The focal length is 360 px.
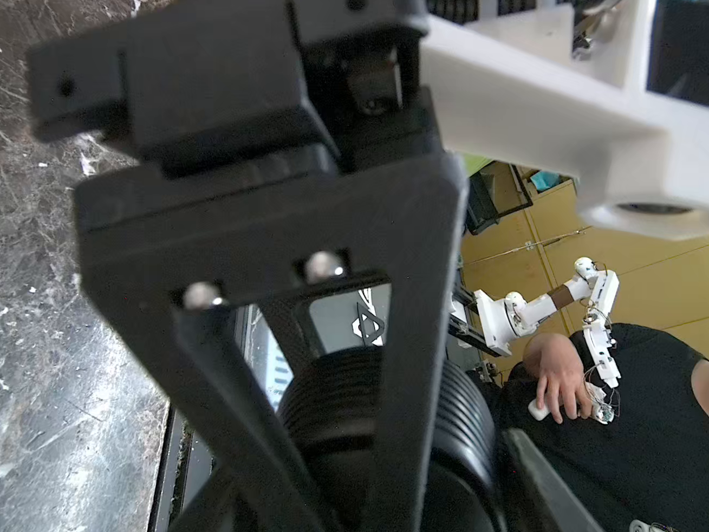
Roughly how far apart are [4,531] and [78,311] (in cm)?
12.2

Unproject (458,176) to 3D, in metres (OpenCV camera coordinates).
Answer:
(0.014, -0.011, 0.047)

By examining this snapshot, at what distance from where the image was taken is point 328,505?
7.5cm

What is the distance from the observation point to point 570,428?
80.1 centimetres

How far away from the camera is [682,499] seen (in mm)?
695

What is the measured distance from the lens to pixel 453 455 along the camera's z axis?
0.245ft

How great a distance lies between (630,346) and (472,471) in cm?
101.6

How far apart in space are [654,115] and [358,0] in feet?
0.199

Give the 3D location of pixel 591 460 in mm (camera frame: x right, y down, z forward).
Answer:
(510, 390, 767)

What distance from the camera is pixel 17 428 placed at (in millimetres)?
243

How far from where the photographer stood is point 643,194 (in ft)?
0.235

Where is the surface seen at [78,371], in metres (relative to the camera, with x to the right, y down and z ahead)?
(-0.192, 0.068, 0.275)

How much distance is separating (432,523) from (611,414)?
2.944ft

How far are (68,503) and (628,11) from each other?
0.353 m

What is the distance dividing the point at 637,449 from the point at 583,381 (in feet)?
0.561

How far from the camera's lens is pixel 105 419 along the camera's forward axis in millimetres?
279

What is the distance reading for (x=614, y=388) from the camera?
0.769 metres

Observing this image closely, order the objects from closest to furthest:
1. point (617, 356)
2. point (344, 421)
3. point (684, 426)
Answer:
point (344, 421) → point (684, 426) → point (617, 356)

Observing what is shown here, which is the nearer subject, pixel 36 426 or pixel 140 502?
pixel 36 426

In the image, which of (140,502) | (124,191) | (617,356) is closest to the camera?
(124,191)

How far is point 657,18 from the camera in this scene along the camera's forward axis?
0.070 m

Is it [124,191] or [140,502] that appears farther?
[140,502]

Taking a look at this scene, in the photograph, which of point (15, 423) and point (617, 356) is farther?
point (617, 356)
